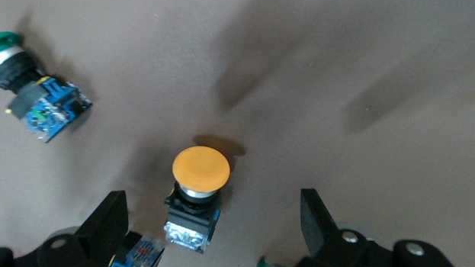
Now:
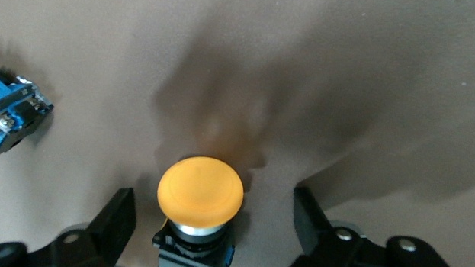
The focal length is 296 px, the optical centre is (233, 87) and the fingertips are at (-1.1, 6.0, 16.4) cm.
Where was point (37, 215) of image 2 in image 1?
[74, 187]
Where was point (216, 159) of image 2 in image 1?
[213, 148]
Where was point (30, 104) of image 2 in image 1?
[78, 103]
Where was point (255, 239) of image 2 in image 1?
[235, 206]
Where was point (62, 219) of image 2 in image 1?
[95, 189]
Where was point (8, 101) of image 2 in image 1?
[64, 100]
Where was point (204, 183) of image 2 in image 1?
[204, 163]
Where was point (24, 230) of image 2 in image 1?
[61, 200]
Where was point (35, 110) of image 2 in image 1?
[81, 107]
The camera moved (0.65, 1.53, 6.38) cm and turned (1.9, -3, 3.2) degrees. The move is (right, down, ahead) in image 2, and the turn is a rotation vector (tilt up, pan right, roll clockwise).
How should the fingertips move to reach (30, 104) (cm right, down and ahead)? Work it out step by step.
Match in image 1: (78, 103)
Lens distortion: small
Without the rotation = (78, 103) rotated by (-1.9, 3, -3.2) degrees = (98, 120)
Shift in x = 98 - 30 = 68 px
Pixels from centre = 98 - 233 = -135 px
Depth = (focal length * move right - pixels from centre * move ahead) / shift = (296 * 0.65 - (-135) * 6.38) / 68 = (192.4 - (-861.3)) / 68 = 1053.7 / 68 = 15.5 cm
Right of the camera = (x - centre x) * depth / focal length = (30 - 233) * 15.5 / 296 = -10.6 cm
Down from the camera = (y - centre y) * depth / focal length = (104 - 87) * 15.5 / 296 = 0.9 cm
Offset = (right, down, depth) - fingertips = (-10.6, 0.9, 15.5) - (-1.1, 6.0, 16.4) = (-9.5, -5.1, -0.9) cm
Between the fingers? no
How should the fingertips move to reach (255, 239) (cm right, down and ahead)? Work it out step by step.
Match in image 1: (235, 206)
Lens distortion: small
Without the rotation = (235, 206) rotated by (-1.9, 3, -3.2) degrees = (258, 217)
Shift in y = 217 - 239 = -22 px
Pixels from centre = 217 - 87 = 130 px
Depth = (focal length * move down - pixels from centre * move ahead) / shift = (296 * 1.53 - 130 * 6.38) / (-22) = (452.88 - 829.4) / (-22) = -376.52 / (-22) = 17.1 cm
Right of the camera = (x - centre x) * depth / focal length = (255 - 233) * 17.1 / 296 = 1.3 cm
Down from the camera = (y - centre y) * depth / focal length = (239 - 87) * 17.1 / 296 = 8.8 cm
Offset = (right, down, depth) - fingertips = (1.3, 8.8, 17.1) - (-1.1, 6.0, 16.4) = (2.4, 2.8, 0.7) cm
Between the fingers? no
